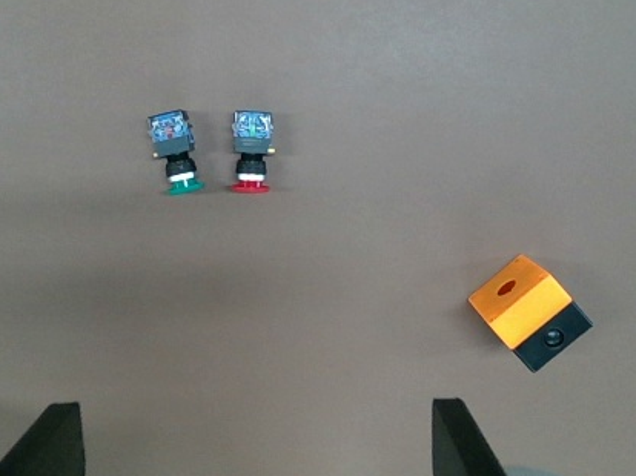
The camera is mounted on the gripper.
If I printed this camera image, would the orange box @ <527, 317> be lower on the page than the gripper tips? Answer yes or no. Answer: no
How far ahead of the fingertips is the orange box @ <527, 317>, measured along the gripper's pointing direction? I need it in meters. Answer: 0.359 meters
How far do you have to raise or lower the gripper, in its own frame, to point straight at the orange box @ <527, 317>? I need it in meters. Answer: 0.093 meters down
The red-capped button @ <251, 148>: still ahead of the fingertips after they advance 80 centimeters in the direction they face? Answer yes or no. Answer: no
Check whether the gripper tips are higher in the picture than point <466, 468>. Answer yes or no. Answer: yes
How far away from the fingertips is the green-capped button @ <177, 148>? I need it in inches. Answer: 16.8 inches
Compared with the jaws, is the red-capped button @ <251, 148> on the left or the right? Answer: left
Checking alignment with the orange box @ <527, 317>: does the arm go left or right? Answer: right
